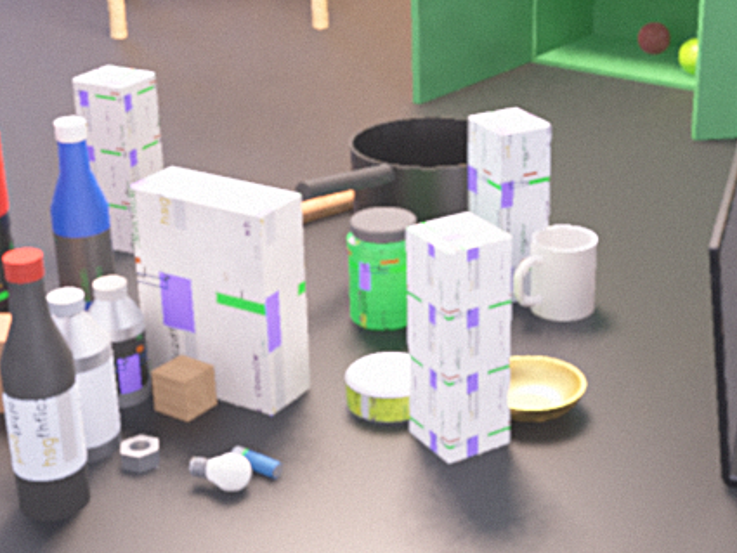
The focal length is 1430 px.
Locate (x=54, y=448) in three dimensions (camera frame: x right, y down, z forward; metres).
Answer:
(-0.260, 0.142, 1.210)

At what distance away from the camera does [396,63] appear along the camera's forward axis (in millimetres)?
2514

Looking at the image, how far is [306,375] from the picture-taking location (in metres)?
1.42

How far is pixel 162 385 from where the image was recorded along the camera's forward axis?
4.546 feet

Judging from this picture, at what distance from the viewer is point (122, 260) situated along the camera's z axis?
1.74m

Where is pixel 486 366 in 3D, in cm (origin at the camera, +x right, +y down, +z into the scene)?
(10.5, 8.1, 127.7)

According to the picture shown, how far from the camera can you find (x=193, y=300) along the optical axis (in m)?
1.39

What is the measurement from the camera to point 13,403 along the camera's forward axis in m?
1.20

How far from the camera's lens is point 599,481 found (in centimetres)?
126.0

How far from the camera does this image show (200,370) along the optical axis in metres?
1.39

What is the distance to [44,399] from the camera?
1190 millimetres

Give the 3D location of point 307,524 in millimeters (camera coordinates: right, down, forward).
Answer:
(-51, 209, 1216)
